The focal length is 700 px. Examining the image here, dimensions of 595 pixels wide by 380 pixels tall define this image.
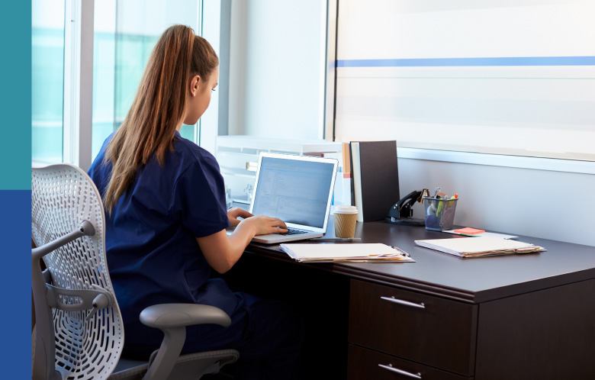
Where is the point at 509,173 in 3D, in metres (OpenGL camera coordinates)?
(0.66, 0.05, -2.18)

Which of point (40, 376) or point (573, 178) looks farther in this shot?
point (573, 178)

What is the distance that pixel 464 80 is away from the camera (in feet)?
7.52

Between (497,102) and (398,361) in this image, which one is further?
(497,102)

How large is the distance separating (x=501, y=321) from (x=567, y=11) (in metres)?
1.05

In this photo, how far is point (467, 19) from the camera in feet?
7.47

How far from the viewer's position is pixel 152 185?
5.25 ft

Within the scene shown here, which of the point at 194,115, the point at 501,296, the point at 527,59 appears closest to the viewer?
the point at 501,296

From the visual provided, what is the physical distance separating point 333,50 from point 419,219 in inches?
30.5

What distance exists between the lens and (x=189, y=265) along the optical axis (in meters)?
1.65

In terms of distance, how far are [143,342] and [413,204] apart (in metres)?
1.07

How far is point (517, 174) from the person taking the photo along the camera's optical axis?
216cm

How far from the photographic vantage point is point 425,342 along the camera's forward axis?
1487 mm

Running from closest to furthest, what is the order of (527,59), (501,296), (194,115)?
(501,296)
(194,115)
(527,59)

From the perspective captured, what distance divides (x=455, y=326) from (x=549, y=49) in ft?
3.49

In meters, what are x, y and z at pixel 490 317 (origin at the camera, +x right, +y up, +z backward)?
(0.40, -0.26, -1.45)

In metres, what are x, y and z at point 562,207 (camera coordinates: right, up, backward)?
(0.79, -0.05, -2.07)

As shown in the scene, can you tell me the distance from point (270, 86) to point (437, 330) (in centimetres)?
167

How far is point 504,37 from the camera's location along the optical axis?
2.20 meters

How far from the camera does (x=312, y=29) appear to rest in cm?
273

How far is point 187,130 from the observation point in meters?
2.96

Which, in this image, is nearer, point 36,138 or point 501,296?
point 501,296

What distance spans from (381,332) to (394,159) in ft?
3.06
